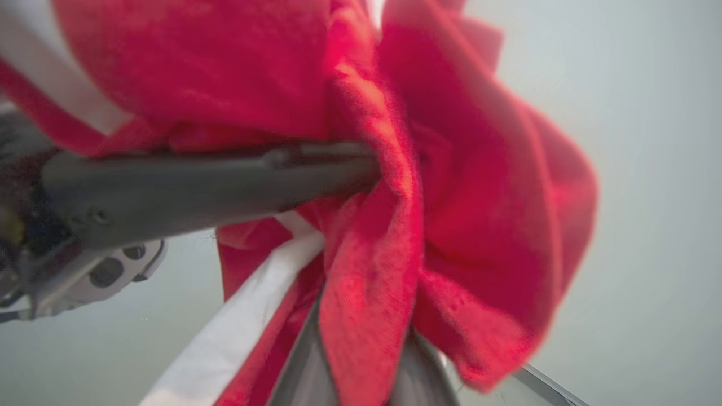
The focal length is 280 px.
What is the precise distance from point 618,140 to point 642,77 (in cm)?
10.7

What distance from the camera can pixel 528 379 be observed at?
66.3cm

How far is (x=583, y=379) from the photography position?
0.585m

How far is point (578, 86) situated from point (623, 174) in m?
0.180

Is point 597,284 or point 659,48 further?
point 597,284

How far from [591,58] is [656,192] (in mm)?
260

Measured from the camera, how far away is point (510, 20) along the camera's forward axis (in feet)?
1.817

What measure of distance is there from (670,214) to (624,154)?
0.412 feet

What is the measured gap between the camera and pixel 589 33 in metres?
0.479

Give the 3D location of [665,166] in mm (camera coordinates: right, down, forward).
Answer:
(519, -57, 448)

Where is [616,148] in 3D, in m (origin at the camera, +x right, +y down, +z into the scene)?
(0.464, -0.094, 0.486)

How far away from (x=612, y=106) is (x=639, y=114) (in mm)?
43

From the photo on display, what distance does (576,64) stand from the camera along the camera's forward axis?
50.1cm

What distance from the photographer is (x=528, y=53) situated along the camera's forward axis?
0.546m

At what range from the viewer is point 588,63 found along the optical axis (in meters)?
0.489

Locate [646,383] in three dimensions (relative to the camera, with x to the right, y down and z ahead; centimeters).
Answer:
(56.6, 36.0, 51.1)

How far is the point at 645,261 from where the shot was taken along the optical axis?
1.598 ft

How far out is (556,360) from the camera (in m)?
0.616

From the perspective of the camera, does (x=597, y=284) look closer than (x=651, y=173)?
No

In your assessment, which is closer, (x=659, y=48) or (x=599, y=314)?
(x=659, y=48)

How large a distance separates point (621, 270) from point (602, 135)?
25.9 cm
